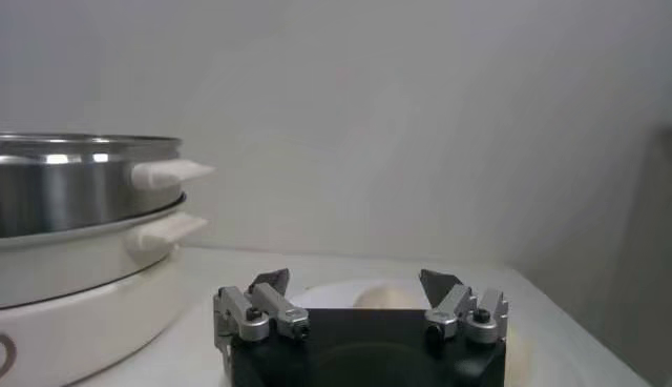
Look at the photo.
Query: Which of the two, the spot at (244, 361) or the spot at (488, 200), is further from the camera? Tell me briefly.
Result: Farther: the spot at (488, 200)
Query: Distance of the spot at (425, 239) from the lens in cm? Tell me briefly.
Result: Looks like 66.4 centimetres.
Query: Report the depth value at the spot at (623, 183). In cm, please. Tell me briefly.
Result: Its depth is about 61.8 centimetres.
Query: So which is further, the spot at (260, 360) or the spot at (294, 183)? Tell me briefly.
Result: Farther: the spot at (294, 183)
Query: Camera distance of the spot at (273, 263) in cm? Tell me briefly.
Result: About 62.9 centimetres from the camera.
